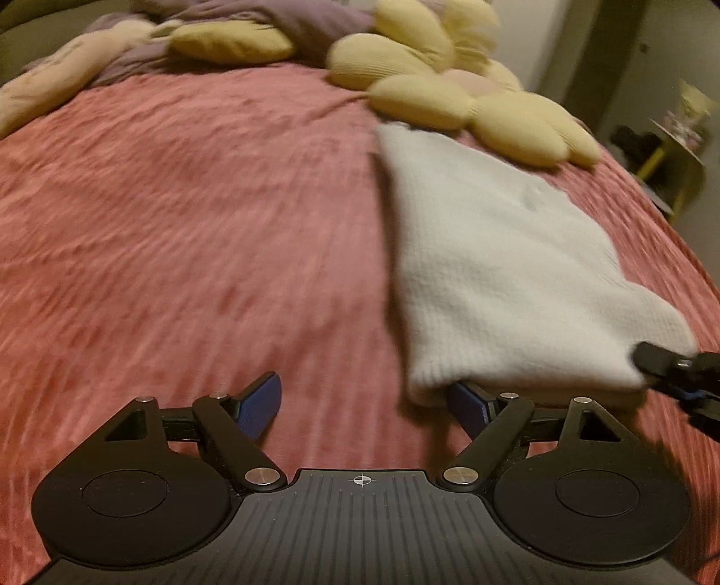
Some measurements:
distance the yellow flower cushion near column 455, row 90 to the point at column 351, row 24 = 304 mm
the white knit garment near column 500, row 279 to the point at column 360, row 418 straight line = 100 mm
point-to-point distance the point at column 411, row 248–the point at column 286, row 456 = 124 mm
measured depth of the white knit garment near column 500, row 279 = 167 mm
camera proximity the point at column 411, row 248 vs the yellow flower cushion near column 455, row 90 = the point at column 411, row 248
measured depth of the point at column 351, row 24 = 518 mm
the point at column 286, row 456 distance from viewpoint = 133 mm
